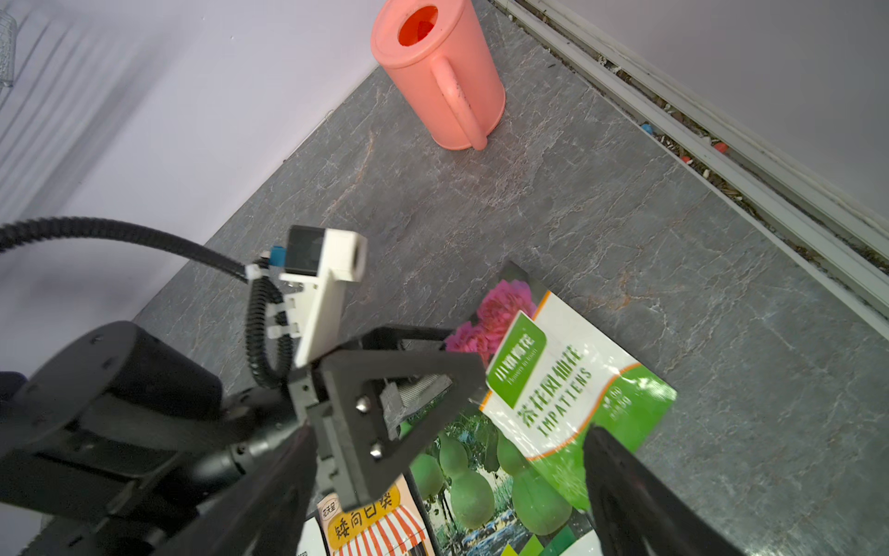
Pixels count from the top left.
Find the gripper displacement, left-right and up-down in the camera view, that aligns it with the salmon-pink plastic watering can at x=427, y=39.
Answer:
The offset is 1.8 cm left and 13.0 cm up.
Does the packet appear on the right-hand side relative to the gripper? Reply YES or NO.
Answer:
YES
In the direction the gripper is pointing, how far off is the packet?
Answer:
Roughly 10.6 cm ahead of the tips.
